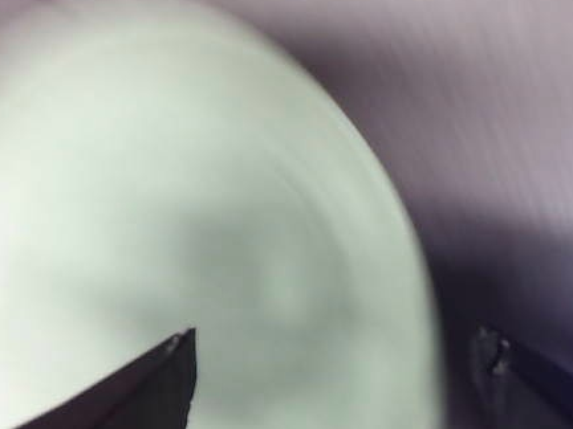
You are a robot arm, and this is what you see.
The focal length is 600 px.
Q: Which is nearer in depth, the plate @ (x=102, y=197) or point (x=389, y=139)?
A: I'd say point (x=389, y=139).
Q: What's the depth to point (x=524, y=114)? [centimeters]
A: It's 15.0 centimeters away.
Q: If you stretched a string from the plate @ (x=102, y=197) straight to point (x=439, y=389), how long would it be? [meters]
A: Around 0.129 meters, point to point.
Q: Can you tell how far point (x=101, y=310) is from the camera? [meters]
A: Approximately 0.213 meters.
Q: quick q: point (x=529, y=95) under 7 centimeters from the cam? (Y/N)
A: N
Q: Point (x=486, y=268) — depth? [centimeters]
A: About 15.3 centimeters.
